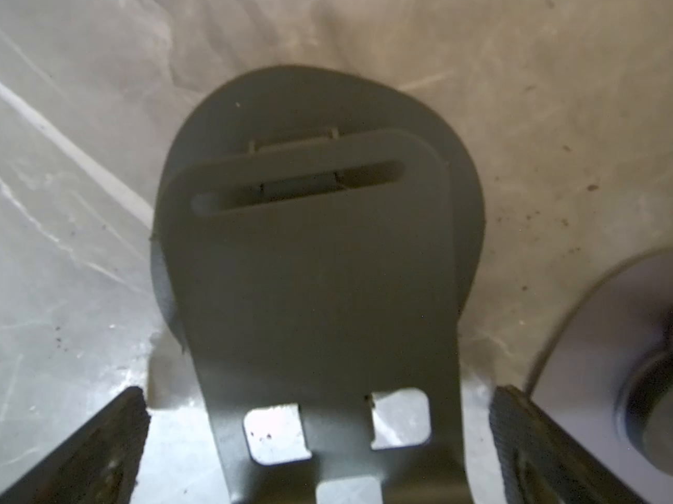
- Aligning with the folded phone stand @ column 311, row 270. Lateral correction? Vertical correction? (Unit: centimetres)
= left by 0.1, up by 4.4
